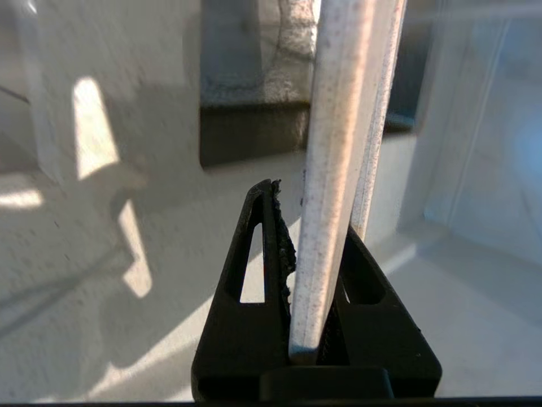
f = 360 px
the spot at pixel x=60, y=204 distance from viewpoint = 210 millimeters
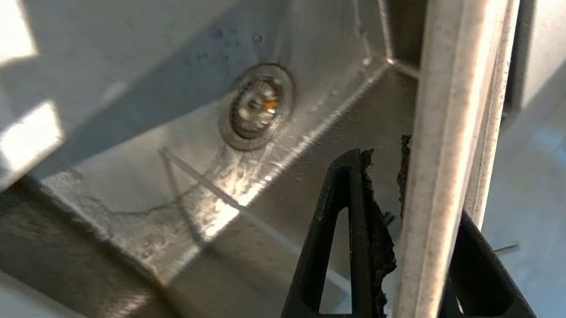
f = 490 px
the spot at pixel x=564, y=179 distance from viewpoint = 657 millimeters
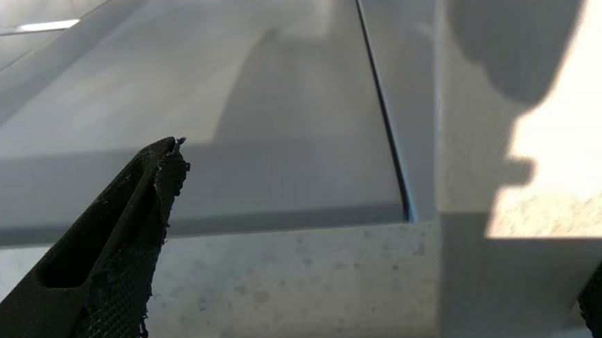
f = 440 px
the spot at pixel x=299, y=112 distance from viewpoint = 254 millimeters
